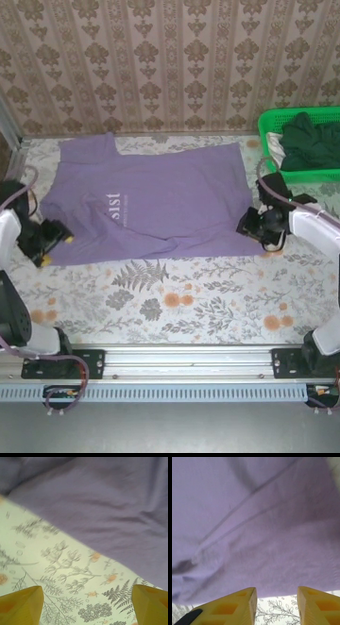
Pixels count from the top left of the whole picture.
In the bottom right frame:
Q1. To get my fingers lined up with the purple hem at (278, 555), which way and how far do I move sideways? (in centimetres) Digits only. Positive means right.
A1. +0.2

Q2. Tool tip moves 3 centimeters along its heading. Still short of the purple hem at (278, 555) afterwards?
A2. yes

